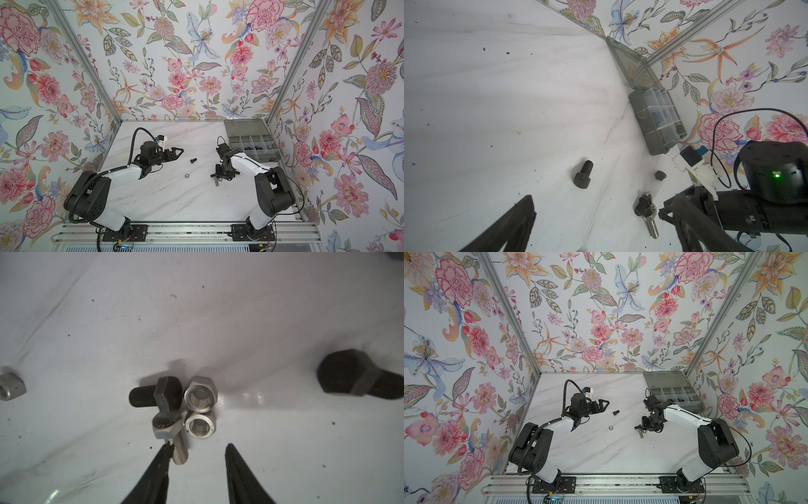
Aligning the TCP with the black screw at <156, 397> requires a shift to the left.
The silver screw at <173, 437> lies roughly two centimetres from the fingertips.
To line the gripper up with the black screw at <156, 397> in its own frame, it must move three centimetres up.
